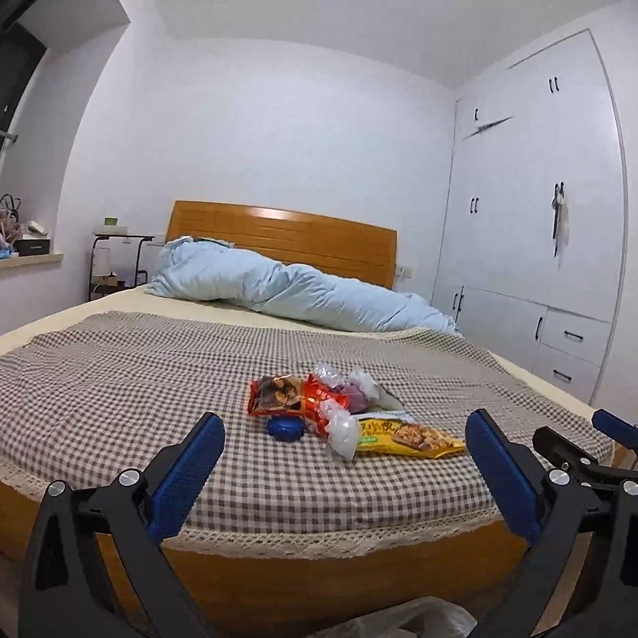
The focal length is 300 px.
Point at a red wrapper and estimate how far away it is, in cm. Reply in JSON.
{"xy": [281, 393], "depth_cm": 44.0}
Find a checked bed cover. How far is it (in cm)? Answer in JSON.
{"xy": [102, 383], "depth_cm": 39.8}
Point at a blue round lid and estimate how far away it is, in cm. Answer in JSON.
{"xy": [286, 428], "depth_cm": 39.8}
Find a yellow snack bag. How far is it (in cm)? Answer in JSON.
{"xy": [409, 435], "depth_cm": 43.3}
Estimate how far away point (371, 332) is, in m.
1.195
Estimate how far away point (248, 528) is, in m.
0.263
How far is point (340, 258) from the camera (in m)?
2.287
